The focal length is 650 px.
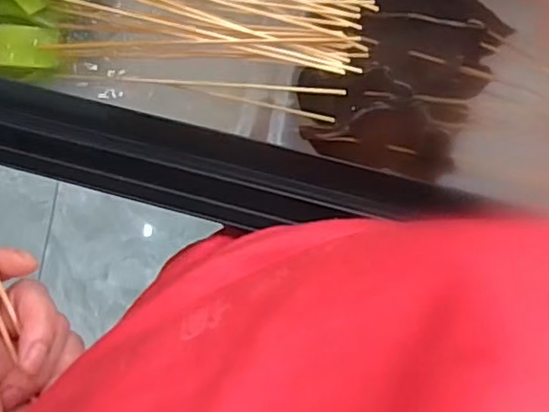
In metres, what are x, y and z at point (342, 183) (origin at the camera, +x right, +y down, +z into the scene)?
(0.047, -0.017, 0.450)

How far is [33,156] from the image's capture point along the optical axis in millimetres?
390

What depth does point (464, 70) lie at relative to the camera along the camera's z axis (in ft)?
1.379

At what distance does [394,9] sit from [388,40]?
22 millimetres

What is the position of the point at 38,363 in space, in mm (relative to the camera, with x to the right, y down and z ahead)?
(-107, 69, 303)

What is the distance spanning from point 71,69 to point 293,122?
0.555 ft

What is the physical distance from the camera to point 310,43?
15.42 inches

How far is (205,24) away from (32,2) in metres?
0.123

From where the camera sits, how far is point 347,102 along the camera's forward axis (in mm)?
443

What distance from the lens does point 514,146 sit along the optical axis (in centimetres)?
43.9

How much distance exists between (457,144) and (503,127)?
0.106 ft

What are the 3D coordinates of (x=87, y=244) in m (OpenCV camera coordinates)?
(-0.369, 0.071, 1.291)

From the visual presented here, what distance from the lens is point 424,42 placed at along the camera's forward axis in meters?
0.431

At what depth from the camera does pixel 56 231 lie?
1283 millimetres

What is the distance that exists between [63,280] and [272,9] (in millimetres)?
1026

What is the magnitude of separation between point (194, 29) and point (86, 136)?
0.098m

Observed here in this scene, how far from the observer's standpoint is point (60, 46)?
451 millimetres

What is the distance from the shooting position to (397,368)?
0.567ft
